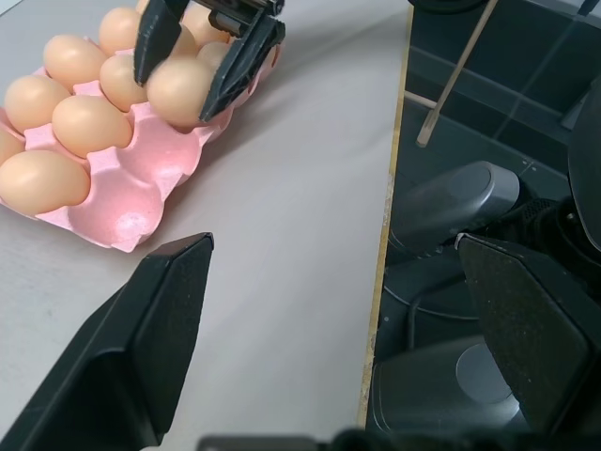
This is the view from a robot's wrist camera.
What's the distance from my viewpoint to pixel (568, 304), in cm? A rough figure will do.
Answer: 7 centimeters
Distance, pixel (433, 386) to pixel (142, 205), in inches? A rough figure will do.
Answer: 12 inches
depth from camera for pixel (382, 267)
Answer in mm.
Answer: 234 millimeters
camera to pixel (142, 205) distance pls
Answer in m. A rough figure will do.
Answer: 0.22 meters
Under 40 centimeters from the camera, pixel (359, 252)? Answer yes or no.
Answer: yes
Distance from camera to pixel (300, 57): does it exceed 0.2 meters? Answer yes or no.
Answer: yes
